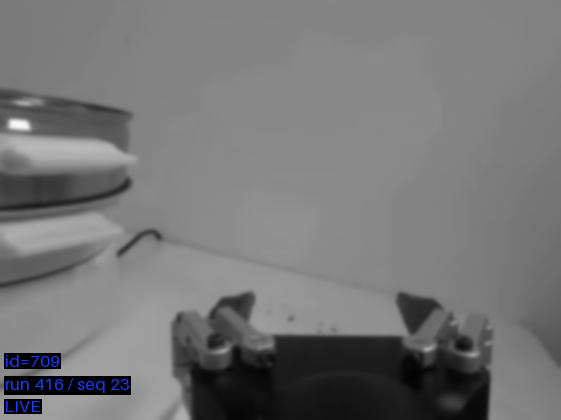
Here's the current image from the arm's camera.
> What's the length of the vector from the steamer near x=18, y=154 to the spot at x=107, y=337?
The distance is about 9.0 in.
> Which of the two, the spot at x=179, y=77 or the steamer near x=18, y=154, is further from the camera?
The spot at x=179, y=77, by depth.
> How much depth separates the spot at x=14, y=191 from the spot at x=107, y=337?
Approximately 5.2 in.
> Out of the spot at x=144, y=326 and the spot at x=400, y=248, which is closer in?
It's the spot at x=144, y=326.
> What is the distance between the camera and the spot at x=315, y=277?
Looks like 24.4 in.
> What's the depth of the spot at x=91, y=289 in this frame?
It's about 13.9 in away.
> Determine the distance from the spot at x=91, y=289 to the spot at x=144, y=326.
My estimate is 3.5 in.
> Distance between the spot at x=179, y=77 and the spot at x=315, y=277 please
15.8 in
